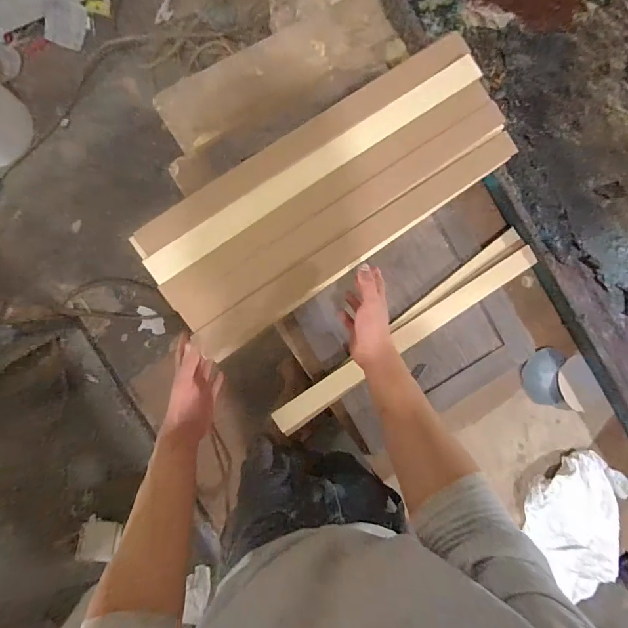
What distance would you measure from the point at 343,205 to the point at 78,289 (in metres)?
1.101

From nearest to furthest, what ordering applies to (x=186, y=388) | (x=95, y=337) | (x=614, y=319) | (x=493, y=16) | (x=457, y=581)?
(x=457, y=581) < (x=186, y=388) < (x=493, y=16) < (x=614, y=319) < (x=95, y=337)

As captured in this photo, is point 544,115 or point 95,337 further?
point 95,337

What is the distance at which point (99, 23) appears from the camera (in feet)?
3.992

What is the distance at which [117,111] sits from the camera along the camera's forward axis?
1.203 meters

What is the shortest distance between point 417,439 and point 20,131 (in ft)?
4.970

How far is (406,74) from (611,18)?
1.816ft

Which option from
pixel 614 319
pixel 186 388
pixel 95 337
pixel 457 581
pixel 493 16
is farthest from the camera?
pixel 95 337

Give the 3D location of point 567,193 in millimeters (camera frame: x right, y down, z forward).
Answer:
(517, -247, 705)

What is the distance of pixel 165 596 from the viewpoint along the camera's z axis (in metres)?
0.416

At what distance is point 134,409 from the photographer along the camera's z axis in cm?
131.9

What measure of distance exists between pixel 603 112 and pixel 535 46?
206mm

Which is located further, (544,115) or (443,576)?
(544,115)

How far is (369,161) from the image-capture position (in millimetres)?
547

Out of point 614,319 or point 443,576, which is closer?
point 443,576

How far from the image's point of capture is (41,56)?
1.197 m

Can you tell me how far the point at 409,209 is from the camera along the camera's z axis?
0.573 m

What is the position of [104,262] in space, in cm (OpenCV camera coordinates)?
(-73.6, -19.2, 134.7)

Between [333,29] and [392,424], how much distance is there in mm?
700

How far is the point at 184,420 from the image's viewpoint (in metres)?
0.509

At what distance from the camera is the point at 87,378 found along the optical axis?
1.310m

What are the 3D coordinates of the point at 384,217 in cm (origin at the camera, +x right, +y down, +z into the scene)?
(11.3, -15.5, 57.1)

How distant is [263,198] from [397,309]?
1.055 feet
